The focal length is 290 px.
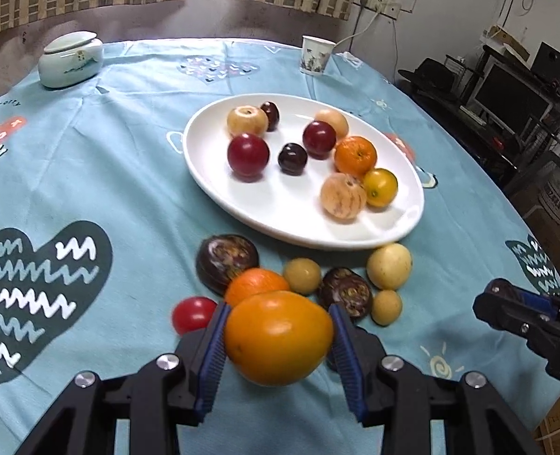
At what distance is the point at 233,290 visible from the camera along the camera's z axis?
163 millimetres

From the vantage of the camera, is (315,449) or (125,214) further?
(125,214)

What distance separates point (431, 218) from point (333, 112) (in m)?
0.173

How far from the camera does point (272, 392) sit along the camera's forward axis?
0.504 ft

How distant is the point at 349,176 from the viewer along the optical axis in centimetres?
25.0

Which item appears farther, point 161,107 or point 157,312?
point 161,107

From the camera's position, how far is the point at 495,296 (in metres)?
0.134

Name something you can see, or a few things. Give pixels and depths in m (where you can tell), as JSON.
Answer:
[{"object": "white oval plate", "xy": [401, 223]}, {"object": "paper cup", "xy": [315, 55], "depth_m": 0.526}, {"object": "orange fruit", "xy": [278, 341], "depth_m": 0.089}, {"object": "lidded white jar", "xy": [69, 58], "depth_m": 0.328}, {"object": "blue patterned cloth", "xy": [93, 163], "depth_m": 0.250}, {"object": "red tomato", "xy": [194, 315], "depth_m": 0.156}]

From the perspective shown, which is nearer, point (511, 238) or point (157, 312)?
point (157, 312)

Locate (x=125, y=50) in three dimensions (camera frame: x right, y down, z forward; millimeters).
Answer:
(-357, -416, 504)

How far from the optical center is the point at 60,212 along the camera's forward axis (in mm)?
203

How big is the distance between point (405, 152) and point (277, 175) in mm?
238

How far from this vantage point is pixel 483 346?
200mm

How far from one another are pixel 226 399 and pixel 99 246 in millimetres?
148

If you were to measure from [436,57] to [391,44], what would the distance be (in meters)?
0.319

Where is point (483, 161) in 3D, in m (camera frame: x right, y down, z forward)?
(0.776, -0.256, 0.878)

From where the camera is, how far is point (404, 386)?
0.065m

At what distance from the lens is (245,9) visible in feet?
3.005
